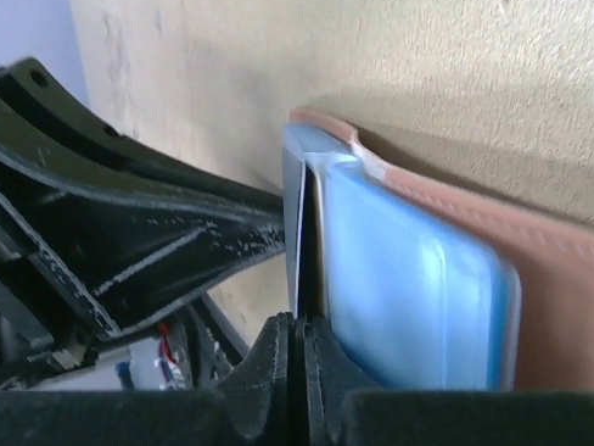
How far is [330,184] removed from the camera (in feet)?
0.510

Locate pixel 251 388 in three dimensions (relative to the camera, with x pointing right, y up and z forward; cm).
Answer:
(-0.8, -2.7, 8.8)

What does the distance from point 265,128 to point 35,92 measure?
0.088 metres

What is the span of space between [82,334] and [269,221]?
8.4cm

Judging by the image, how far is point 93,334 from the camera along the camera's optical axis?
0.675 ft

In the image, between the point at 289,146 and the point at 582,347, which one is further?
the point at 289,146

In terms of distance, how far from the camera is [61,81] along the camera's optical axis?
2.090ft

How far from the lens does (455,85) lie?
12.7 cm

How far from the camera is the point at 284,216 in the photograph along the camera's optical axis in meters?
0.198

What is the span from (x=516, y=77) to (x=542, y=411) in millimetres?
95

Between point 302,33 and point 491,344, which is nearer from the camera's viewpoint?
point 491,344

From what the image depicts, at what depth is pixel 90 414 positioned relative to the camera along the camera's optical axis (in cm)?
3.3

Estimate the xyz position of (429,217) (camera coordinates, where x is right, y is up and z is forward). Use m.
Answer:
(0.032, 0.001, 0.127)

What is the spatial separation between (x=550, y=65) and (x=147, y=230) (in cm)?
14.5

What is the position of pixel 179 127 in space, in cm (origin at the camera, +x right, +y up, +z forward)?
(-7.4, 6.1, 33.5)

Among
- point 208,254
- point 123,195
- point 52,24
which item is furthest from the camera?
point 52,24

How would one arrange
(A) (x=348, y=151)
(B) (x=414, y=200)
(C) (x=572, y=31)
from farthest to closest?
(A) (x=348, y=151) > (B) (x=414, y=200) > (C) (x=572, y=31)

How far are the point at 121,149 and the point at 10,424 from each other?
18.0cm

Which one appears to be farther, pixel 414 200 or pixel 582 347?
pixel 414 200

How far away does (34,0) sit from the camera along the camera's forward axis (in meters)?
0.590

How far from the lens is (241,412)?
0.077m

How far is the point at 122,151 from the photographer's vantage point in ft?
0.660

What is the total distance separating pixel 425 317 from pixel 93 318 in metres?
0.133
